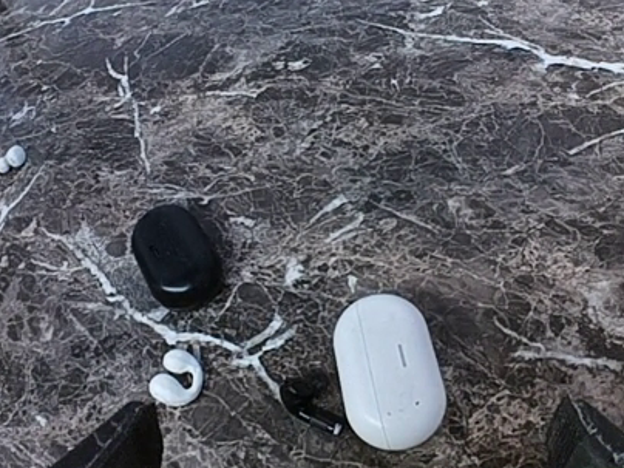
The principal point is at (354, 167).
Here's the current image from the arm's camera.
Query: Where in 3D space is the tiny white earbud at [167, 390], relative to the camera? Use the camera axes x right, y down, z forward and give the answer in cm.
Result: (-8.3, 9.9, 21.3)
